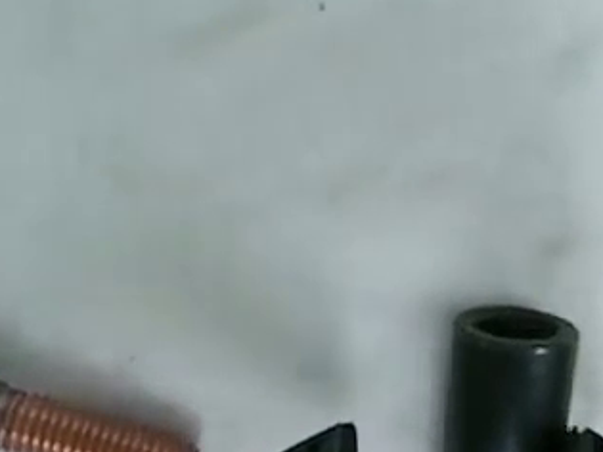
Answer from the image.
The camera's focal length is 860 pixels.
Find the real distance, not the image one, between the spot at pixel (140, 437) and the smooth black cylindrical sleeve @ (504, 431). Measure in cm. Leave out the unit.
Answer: 5.3
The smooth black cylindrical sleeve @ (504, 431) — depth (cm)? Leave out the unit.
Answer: 10.9
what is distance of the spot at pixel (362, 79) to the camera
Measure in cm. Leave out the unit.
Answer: 11.8
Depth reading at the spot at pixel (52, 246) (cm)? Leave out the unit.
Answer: 12.7
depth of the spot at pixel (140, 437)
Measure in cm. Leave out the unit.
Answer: 12.7
